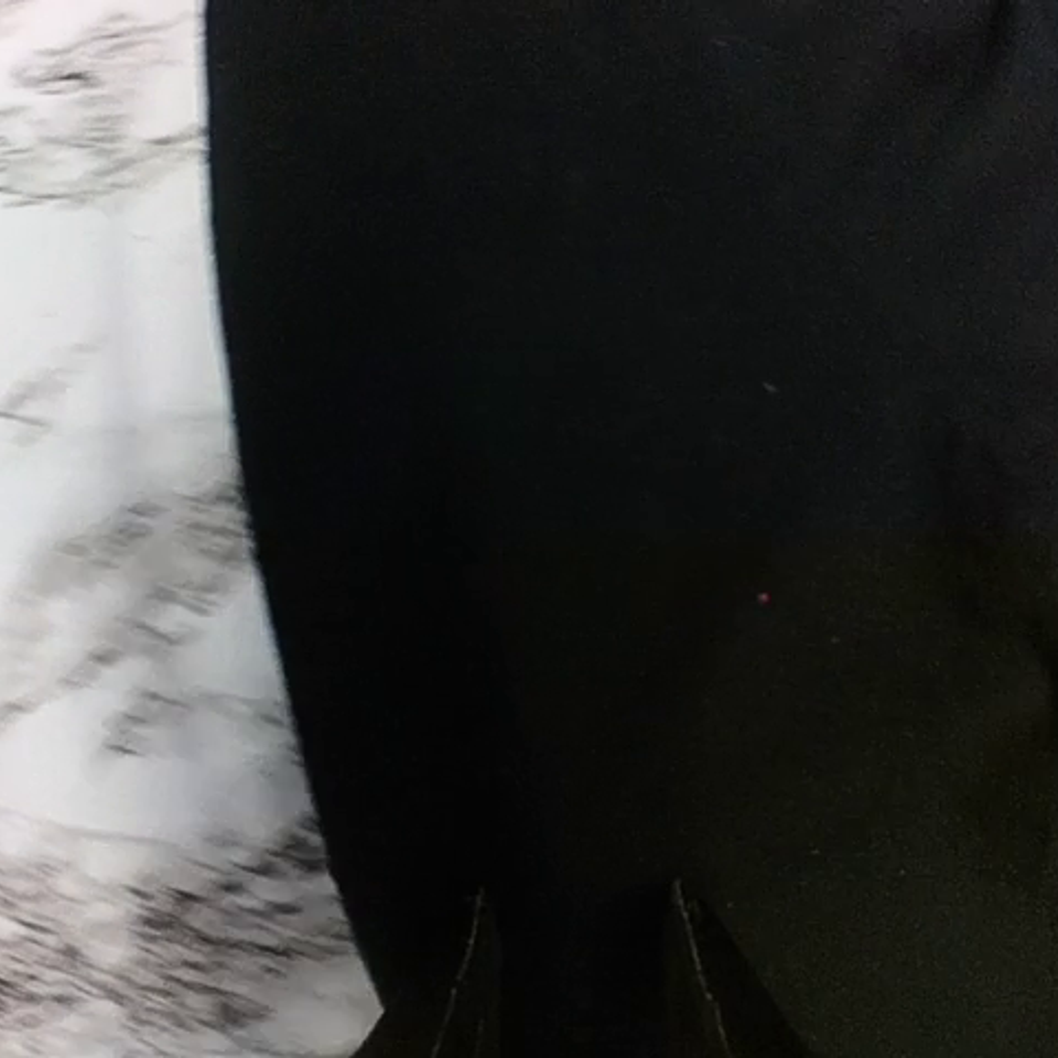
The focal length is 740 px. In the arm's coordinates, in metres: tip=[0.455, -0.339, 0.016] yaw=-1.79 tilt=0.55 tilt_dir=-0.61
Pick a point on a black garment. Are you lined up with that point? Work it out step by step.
Black garment: at (748, 386)
Spot straight below the gripper: (573, 916)
Offset right in the picture ≈ 0.028 m
Offset up in the picture ≈ 0.077 m
Picture right, in the arm's axes = (cos(yaw), sin(yaw)) = (cos(-1.79), sin(-1.79)) = (-0.217, -0.976)
Picture up, in the arm's axes = (-sin(yaw), cos(yaw)) = (0.976, -0.217)
Move = offset right * picture right + offset up * picture up = 0.028 * (-0.217, -0.976) + 0.077 * (0.976, -0.217) = (0.069, -0.044) m
Goal = tip + move = (0.455, -0.339) + (0.069, -0.044) = (0.524, -0.383) m
Distance to move = sqrt(0.069^2 + (-0.044)^2) = 0.082 m
Lined up (within 0.02 m)? 0.082 >= 0.02, so no
